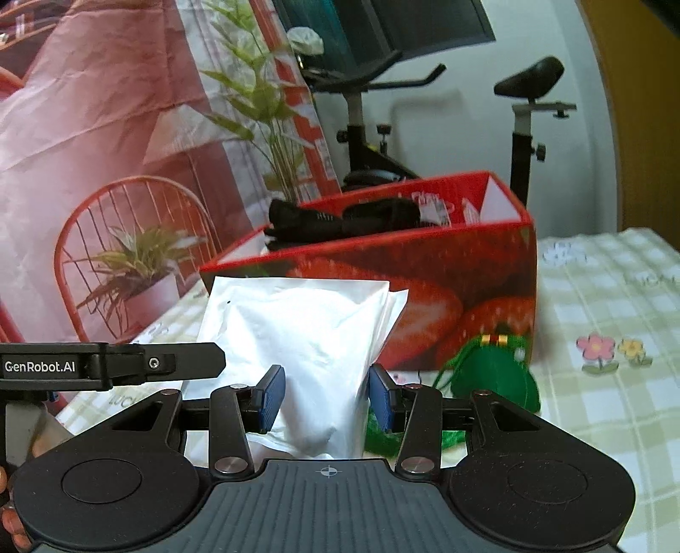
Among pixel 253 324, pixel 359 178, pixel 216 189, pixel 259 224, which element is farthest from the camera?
pixel 359 178

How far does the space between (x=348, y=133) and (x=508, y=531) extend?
120.3 cm

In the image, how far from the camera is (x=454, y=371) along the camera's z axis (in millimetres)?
212

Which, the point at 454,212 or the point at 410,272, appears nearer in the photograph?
the point at 410,272

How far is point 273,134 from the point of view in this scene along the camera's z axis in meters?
0.85

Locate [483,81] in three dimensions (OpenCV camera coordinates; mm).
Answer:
(594, -801, 871)

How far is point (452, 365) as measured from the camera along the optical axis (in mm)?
216

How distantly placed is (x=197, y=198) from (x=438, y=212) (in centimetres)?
57.6

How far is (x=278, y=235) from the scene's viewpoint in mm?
327

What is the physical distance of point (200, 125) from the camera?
68.1cm

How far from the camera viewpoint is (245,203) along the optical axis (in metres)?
0.82

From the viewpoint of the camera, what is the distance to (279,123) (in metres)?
0.86

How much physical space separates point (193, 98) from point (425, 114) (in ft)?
2.95

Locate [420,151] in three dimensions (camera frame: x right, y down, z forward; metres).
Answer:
(0.402, -0.610, 1.196)

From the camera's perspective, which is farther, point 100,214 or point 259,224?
point 259,224

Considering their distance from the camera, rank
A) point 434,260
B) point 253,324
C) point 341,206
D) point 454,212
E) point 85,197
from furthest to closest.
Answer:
point 85,197 > point 341,206 > point 454,212 > point 434,260 > point 253,324

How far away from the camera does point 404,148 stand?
123.2 cm

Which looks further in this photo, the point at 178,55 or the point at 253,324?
the point at 178,55

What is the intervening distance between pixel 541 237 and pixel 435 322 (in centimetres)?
114.0

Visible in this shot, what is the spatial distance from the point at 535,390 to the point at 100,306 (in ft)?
2.40

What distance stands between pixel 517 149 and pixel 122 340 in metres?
1.15

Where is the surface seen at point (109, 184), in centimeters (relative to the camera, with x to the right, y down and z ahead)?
(-46.6, -24.2, 54.0)

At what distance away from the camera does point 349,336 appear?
14.2 centimetres
